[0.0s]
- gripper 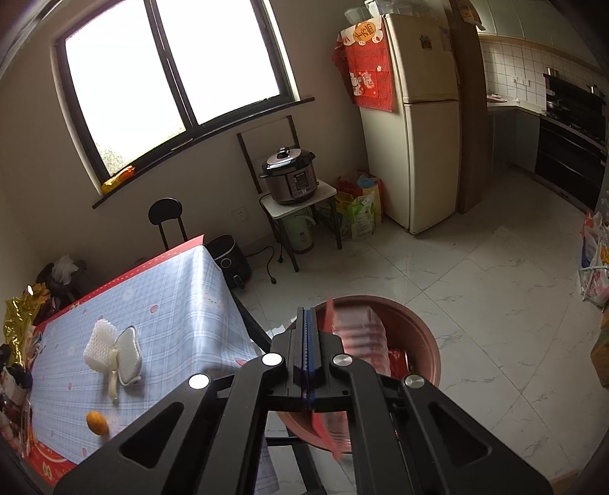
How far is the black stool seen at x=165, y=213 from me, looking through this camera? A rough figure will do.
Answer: The black stool seen at x=165, y=213 lies at roughly 1006 mm from the camera.
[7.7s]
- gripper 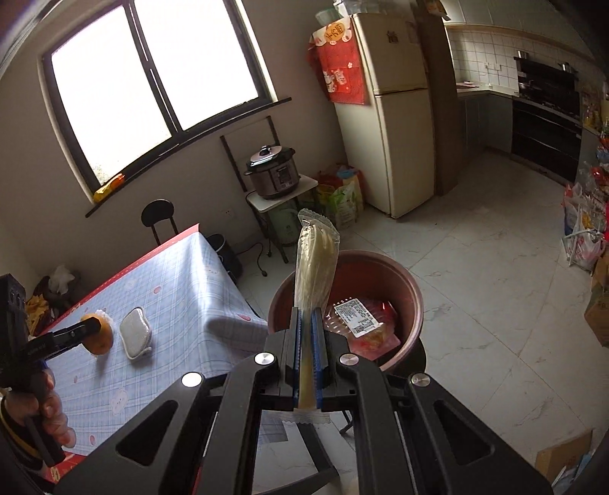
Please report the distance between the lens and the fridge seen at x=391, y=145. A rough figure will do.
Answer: The depth of the fridge seen at x=391, y=145 is 1180 mm.
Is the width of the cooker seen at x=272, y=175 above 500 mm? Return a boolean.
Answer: False
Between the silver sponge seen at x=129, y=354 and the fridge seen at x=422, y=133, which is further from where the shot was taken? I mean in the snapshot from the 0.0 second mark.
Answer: Of the fridge seen at x=422, y=133 and the silver sponge seen at x=129, y=354, the one with the larger depth is the fridge.
